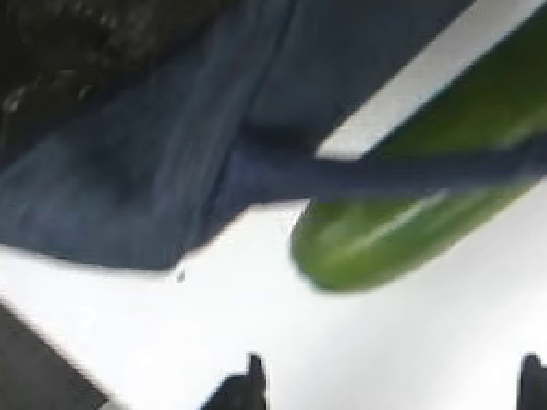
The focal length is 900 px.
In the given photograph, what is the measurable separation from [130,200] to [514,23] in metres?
0.17

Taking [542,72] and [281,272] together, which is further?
[281,272]

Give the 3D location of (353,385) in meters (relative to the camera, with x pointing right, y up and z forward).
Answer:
(0.031, -0.069, 0.344)

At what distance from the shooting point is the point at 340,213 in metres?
0.30

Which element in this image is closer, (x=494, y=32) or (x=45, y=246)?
(x=45, y=246)

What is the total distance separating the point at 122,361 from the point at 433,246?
155mm

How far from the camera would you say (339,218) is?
301 millimetres

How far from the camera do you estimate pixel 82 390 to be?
1312mm

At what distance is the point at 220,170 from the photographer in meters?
0.18

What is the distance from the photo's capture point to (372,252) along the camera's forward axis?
0.30 metres

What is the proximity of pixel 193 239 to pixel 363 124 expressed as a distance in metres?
0.16

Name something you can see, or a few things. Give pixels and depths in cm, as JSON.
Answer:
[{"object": "cucumber", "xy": [522, 113], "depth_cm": 26.9}]

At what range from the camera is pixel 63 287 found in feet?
1.30

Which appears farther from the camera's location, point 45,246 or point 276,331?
point 276,331

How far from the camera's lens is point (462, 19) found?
316 mm

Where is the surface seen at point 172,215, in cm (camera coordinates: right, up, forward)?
(-2.0, -0.2, 19.0)

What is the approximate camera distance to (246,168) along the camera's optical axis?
0.592 feet
